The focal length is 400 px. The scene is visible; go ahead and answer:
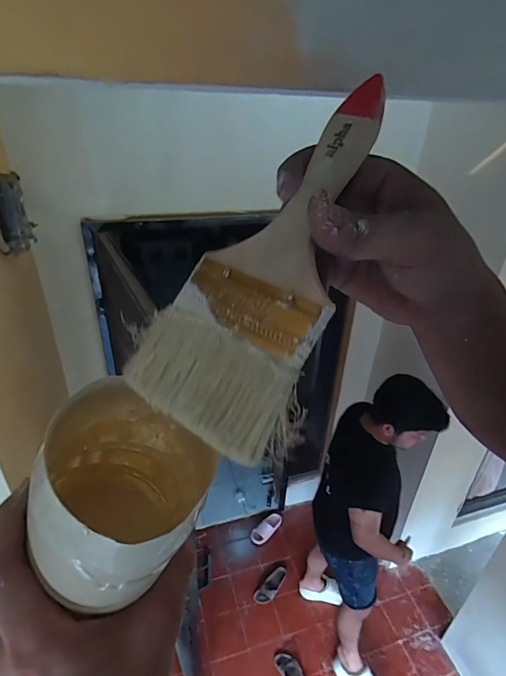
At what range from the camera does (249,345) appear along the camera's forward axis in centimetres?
16.4

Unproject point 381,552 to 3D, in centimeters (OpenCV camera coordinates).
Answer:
(49.5, 82.5, 152.3)

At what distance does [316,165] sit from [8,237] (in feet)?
3.998

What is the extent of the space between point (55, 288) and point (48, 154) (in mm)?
536

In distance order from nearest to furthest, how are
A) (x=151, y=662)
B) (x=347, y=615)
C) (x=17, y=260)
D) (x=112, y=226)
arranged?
1. (x=151, y=662)
2. (x=17, y=260)
3. (x=112, y=226)
4. (x=347, y=615)

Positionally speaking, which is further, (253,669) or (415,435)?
(253,669)

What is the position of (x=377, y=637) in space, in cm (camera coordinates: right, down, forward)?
(69.8, 167.0, 221.1)

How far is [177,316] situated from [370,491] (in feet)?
5.563

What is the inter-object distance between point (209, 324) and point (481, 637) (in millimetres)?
2228

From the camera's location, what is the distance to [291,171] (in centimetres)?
18.0

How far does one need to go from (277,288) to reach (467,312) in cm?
12.1

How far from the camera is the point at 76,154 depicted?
1.276 m

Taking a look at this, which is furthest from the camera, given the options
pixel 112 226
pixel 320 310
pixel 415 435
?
pixel 112 226

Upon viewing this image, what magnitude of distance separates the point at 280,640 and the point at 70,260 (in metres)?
2.174

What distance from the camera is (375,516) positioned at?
1442mm

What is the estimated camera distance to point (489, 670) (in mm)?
1598

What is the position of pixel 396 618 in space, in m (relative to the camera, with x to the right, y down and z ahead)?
(0.833, 1.622, 2.292)

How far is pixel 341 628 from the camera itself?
1.967 metres

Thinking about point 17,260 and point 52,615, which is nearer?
point 52,615

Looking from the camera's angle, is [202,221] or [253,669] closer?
[202,221]

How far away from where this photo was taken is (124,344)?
176.2cm

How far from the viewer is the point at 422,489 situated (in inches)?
97.12

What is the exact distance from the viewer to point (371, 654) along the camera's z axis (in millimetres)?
2136
